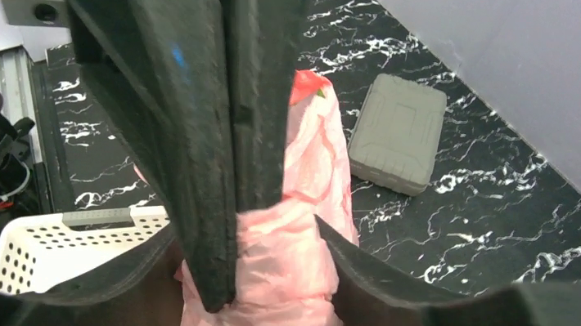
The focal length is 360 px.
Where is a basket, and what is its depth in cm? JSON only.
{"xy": [55, 246], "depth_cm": 44.8}
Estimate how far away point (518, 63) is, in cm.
55.3
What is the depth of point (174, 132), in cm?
6.4
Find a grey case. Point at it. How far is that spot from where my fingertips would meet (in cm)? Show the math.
Where the fingertips would meet: at (233, 218), depth ≈ 14.9 cm
Grey case: at (394, 140), depth ≈ 52.0 cm
Forward = object depth − fingertip depth = 52.0 − 14.9 = 37.1 cm
Right of the fingertips ≈ 21.8 cm
Down from the fingertips ≈ -7.0 cm
Distance = √(forward² + right² + down²) = √(37.1² + 21.8² + (-7.0)²) = 43.6 cm
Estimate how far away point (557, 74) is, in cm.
51.0
